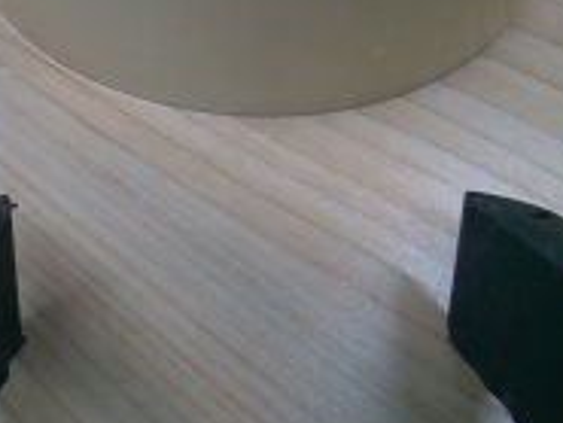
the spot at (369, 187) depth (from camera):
12.2 cm
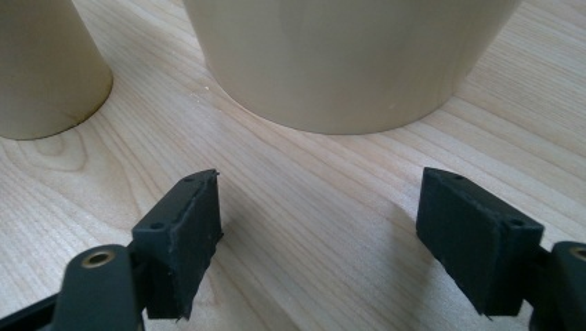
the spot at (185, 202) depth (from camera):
7.1 cm
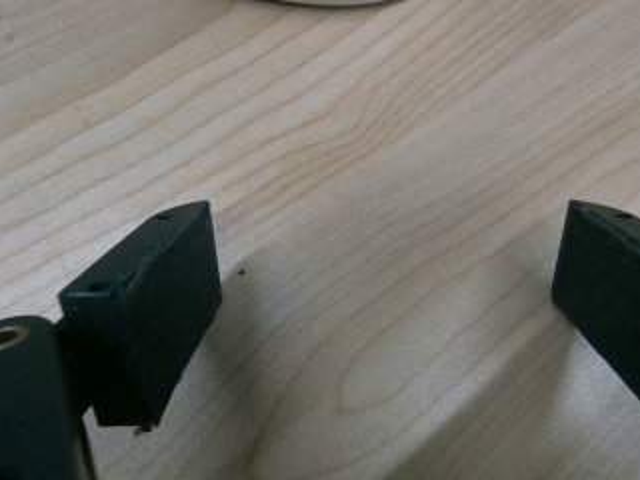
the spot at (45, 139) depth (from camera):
12.5 cm
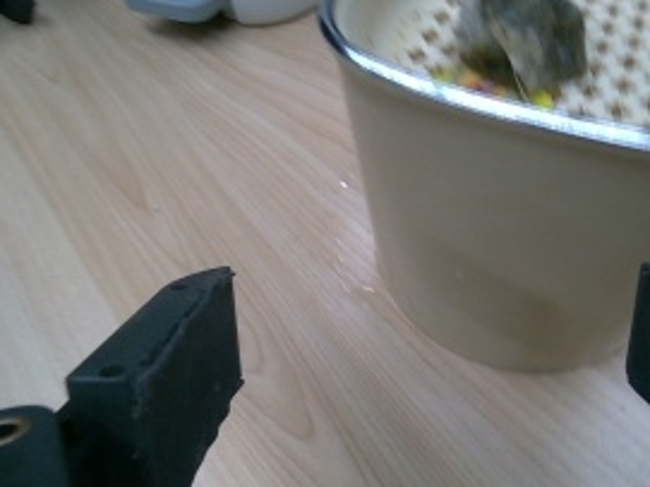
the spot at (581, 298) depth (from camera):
15.6 cm
